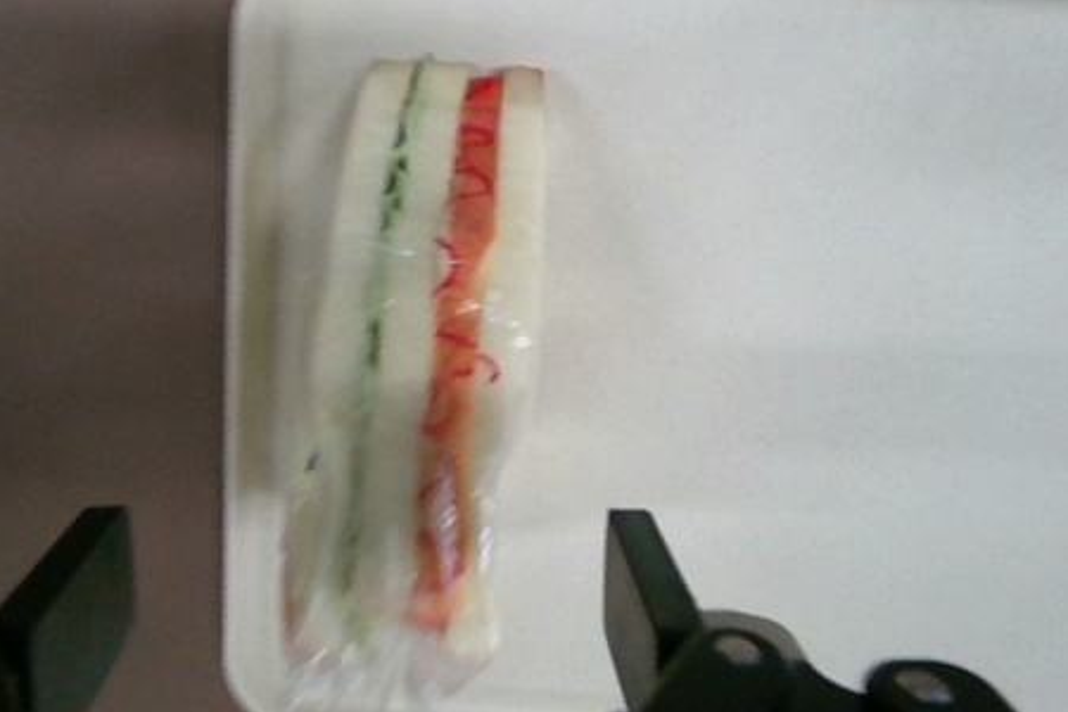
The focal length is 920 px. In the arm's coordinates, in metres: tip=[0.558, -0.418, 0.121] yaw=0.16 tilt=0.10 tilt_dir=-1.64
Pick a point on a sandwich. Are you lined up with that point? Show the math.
Sandwich: at (416, 366)
Going straight down, the gripper lands at: (386, 455)
Error right in the image ~ 0.006 m
Error up in the image ~ 0.016 m
Image right, in the arm's axes = (cos(yaw), sin(yaw)) = (cos(0.16), sin(0.16)) = (0.987, 0.159)
Image up, in the arm's axes = (-sin(yaw), cos(yaw)) = (-0.159, 0.987)
Move = error right * image right + error up * image up = 0.006 * (0.987, 0.159) + 0.016 * (-0.159, 0.987) = (0.003, 0.017) m
Target = tip + move = (0.558, -0.418) + (0.003, 0.017) = (0.561, -0.401) m
Length of the move = sqrt(0.003**2 + 0.017**2) = 0.017 m
Lined up (within 0.02 m)? 0.017 < 0.02, so yes
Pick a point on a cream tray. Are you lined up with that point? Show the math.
Cream tray: at (817, 366)
Going straight down, the gripper lands at: (386, 455)
Error right in the image ~ 0.122 m
Error up in the image ~ -0.018 m, after correcting for the viewing angle (in raw pixels, the point is above the landing spot)
Image right, in the arm's axes = (cos(yaw), sin(yaw)) = (cos(0.16), sin(0.16)) = (0.987, 0.159)
Image up, in the arm's axes = (-sin(yaw), cos(yaw)) = (-0.159, 0.987)
Move = error right * image right + error up * image up = 0.122 * (0.987, 0.159) + (-0.018) * (-0.159, 0.987) = (0.123, 0.002) m
Target = tip + move = (0.558, -0.418) + (0.123, 0.002) = (0.681, -0.416) m
Length of the move = sqrt(0.123**2 + 0.002**2) = 0.123 m
Lined up (within 0.02 m)? 0.123 >= 0.02, so no
